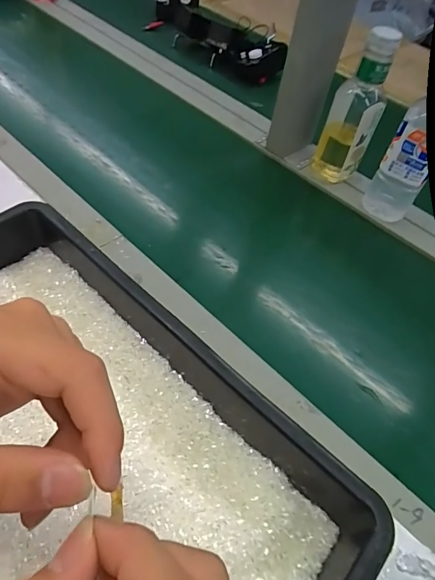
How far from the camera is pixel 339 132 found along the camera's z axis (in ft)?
2.01

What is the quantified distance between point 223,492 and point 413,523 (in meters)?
0.17

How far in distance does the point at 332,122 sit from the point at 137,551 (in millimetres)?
618

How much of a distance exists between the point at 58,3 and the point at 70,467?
45.77 inches

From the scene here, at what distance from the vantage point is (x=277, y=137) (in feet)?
2.20

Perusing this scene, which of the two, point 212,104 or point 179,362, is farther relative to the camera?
point 212,104

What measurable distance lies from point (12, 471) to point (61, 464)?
0.052 ft

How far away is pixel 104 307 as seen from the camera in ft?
1.26

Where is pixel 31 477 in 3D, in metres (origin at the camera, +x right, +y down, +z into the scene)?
(-0.064, 0.064, 0.136)

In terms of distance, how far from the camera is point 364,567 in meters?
0.24

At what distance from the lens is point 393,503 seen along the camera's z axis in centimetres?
34.8

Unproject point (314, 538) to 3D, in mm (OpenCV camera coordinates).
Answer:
(71, 181, 290)

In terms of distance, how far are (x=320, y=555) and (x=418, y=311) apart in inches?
49.92

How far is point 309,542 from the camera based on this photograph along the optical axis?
28.8 centimetres

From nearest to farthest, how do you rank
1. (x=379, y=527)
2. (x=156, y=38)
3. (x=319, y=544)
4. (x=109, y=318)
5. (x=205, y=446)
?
(x=379, y=527), (x=319, y=544), (x=205, y=446), (x=109, y=318), (x=156, y=38)

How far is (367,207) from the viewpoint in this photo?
1.950 ft

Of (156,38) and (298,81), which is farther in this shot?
(156,38)

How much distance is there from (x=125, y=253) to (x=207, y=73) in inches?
22.06

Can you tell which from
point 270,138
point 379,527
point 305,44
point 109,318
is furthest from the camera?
point 270,138

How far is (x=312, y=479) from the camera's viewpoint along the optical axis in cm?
30.9

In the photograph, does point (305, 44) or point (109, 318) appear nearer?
point (109, 318)

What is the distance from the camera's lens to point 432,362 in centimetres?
141.7

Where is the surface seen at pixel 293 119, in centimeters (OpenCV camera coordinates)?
(12.3, -27.8, 64.8)
